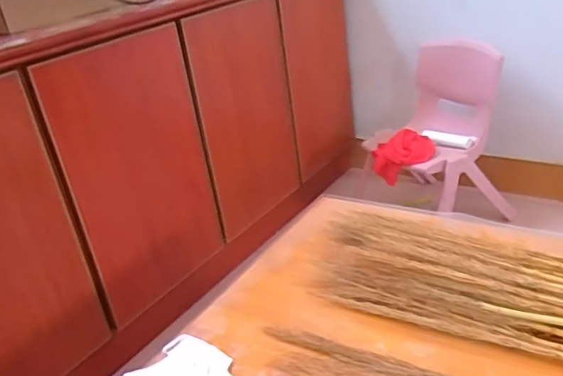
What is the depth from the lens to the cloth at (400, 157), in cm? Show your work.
Edge pixels: (375, 173), (427, 136)
True span parallel to the image plane ≈ 17.4 cm
Apparent span = √((427 - 375)² + (173 - 136)²) = 64 px
Focal length ≈ 550 px
Depth = focal length · true span / apparent span = 550 · 17.4 / 64 = 149.5 cm
